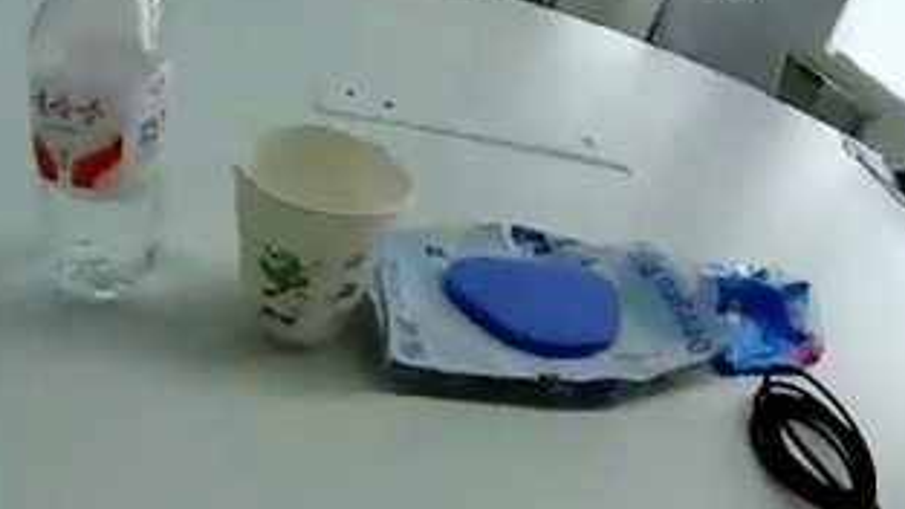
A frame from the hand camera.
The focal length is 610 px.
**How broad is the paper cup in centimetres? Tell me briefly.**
Around 6.2cm, I'd say.

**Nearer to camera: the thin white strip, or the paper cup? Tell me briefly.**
the paper cup

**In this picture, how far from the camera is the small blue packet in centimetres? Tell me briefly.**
Roughly 39.9cm from the viewpoint.

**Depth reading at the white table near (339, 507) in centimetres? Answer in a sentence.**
The camera is 21.9cm from the white table.

